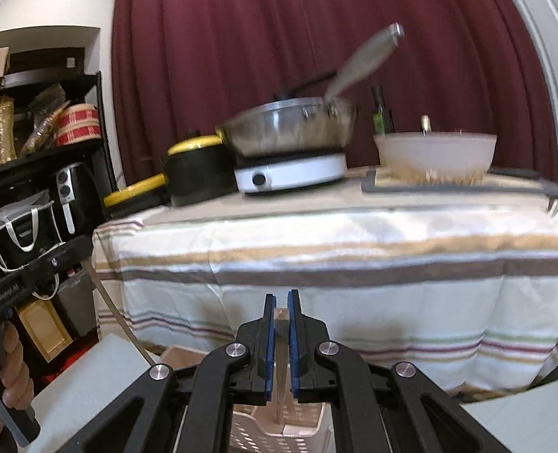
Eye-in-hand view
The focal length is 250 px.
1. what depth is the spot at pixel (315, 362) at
3 inches from the camera.
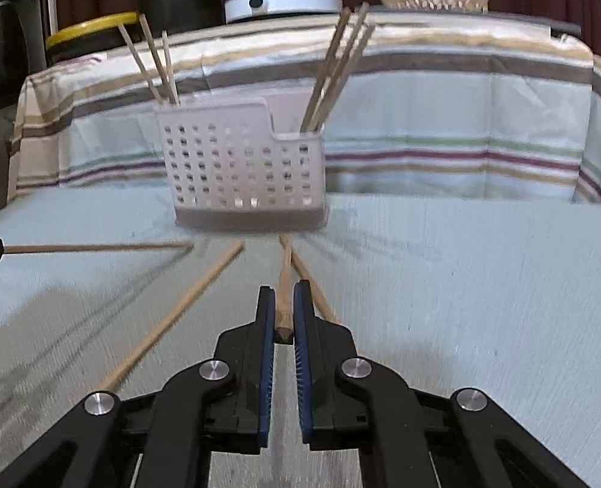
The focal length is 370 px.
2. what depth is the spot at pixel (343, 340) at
4 inches from the camera.
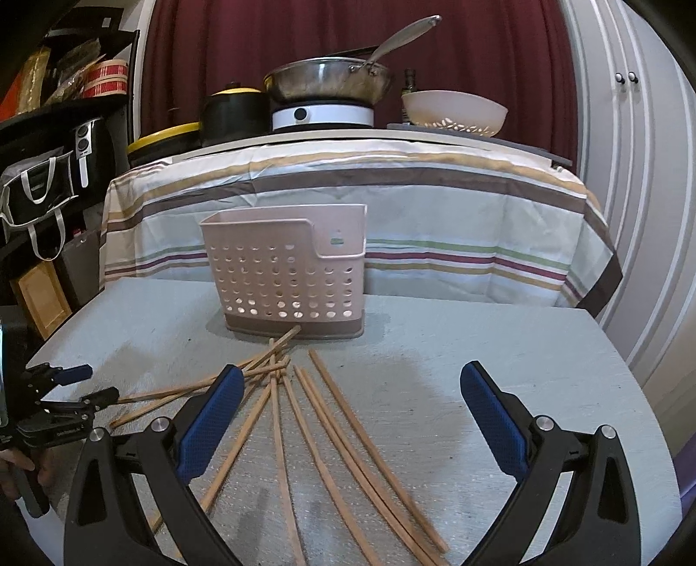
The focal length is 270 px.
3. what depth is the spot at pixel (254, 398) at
9 inches from the camera.
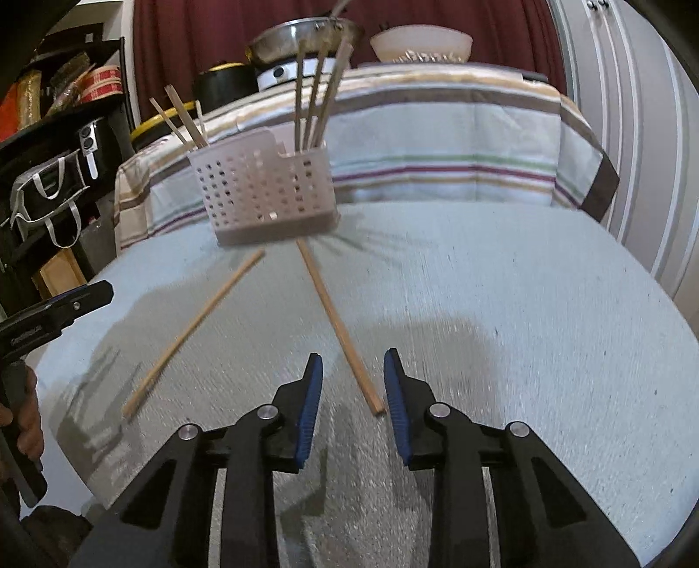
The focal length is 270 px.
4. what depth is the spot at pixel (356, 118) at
16 inches from the camera.
